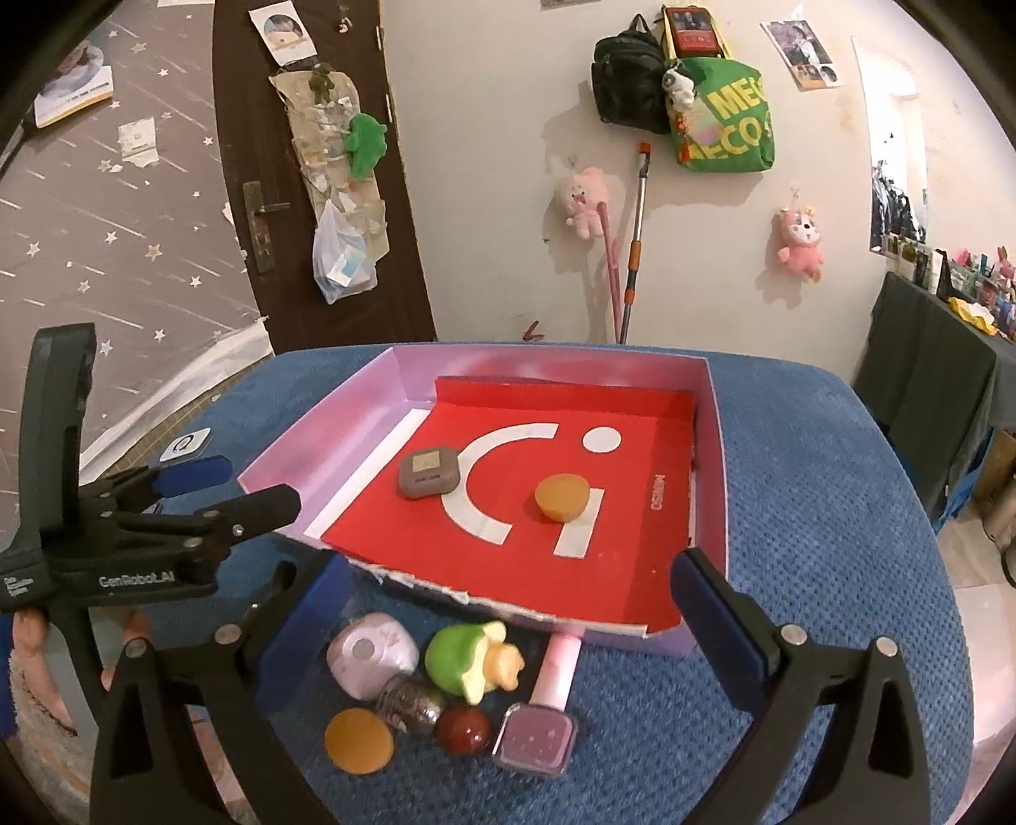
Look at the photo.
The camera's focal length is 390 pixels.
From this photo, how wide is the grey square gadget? Looks like 5 cm.
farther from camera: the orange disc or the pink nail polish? The orange disc is deeper.
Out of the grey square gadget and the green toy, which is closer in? the green toy
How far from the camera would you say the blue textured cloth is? About 23 cm.
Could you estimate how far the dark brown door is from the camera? 68 cm from the camera.
